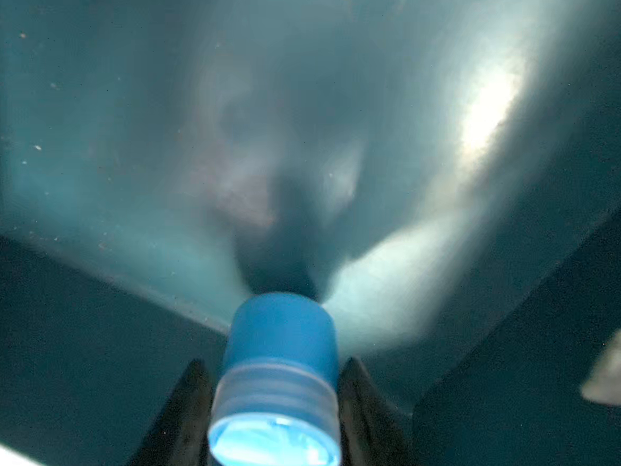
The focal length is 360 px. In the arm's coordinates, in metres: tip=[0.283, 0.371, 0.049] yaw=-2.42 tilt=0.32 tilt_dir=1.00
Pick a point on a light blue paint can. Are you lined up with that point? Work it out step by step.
Light blue paint can: at (278, 387)
Spot straight below the gripper: (270, 384)
Gap right in the image ≈ 0.005 m
Gap up in the image ≈ 0.013 m
Image right, in the arm's axes = (cos(yaw), sin(yaw)) = (cos(-2.42), sin(-2.42)) = (-0.751, -0.661)
Image up, in the arm's axes = (-sin(yaw), cos(yaw)) = (0.661, -0.751)
Move = gap right × image right + gap up × image up = 0.005 × (-0.751, -0.661) + 0.013 × (0.661, -0.751) = (0.005, -0.013) m
Goal = tip + move = (0.283, 0.371) + (0.005, -0.013) = (0.288, 0.358) m
Distance to move = √(0.005² + (-0.013)²) = 0.014 m
Lined up (within 0.02 m)? 0.014 < 0.02, so yes
